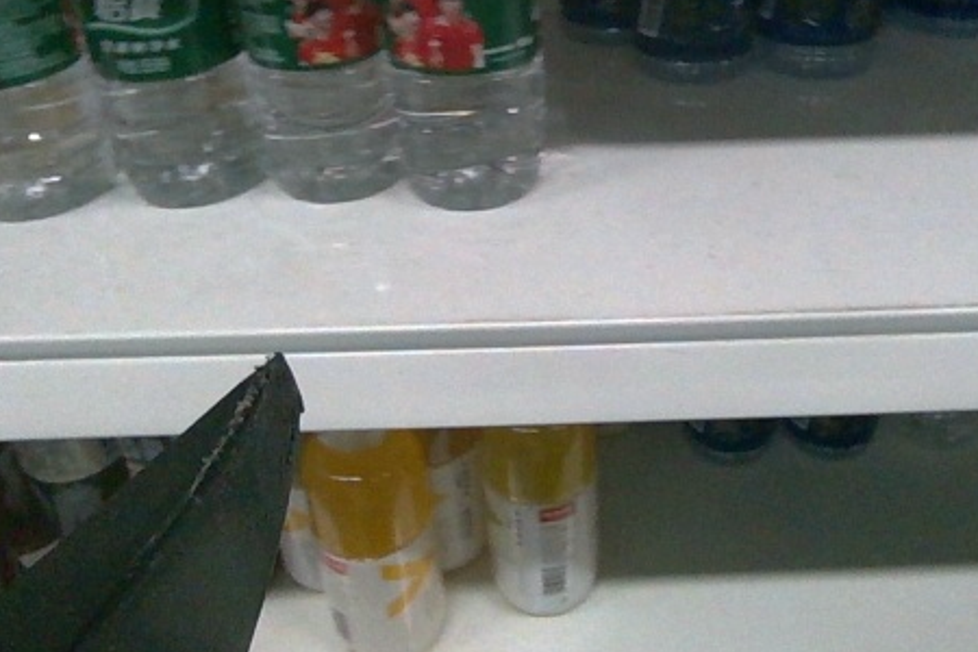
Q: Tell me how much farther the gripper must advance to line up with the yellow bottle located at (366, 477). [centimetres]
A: Roughly 23.3 cm.
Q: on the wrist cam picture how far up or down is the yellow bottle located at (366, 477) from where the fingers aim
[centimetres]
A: That's 27.0 cm down, gripper frame.
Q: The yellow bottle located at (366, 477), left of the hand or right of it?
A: It's left for the yellow bottle located at (366, 477).
